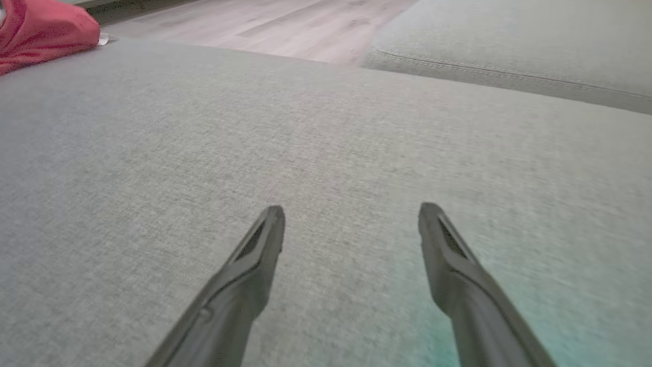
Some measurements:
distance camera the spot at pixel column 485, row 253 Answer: 12.1 centimetres
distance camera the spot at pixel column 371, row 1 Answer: 228.7 centimetres
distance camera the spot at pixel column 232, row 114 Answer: 21.4 centimetres
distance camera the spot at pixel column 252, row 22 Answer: 188.8 centimetres
